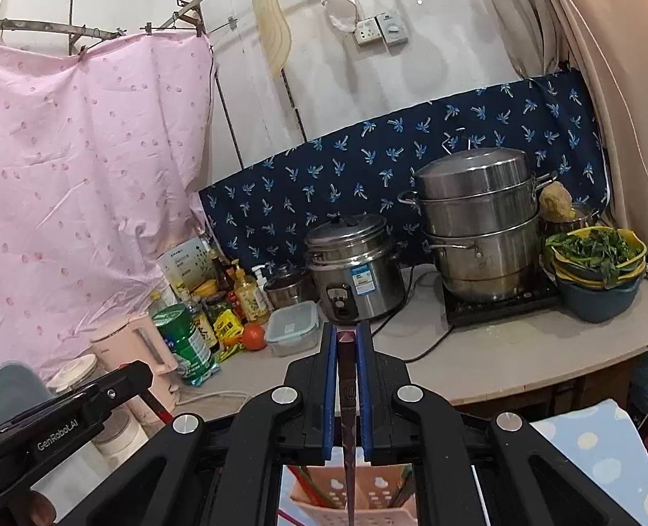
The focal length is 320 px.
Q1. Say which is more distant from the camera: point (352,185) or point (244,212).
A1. Point (244,212)

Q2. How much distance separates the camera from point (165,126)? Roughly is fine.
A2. 0.96 metres

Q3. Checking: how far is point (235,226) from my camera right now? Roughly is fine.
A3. 1.21 metres

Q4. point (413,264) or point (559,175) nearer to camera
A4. Point (559,175)

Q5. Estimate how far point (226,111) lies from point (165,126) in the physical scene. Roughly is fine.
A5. 0.28 metres

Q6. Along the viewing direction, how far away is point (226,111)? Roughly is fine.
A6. 1.14 metres

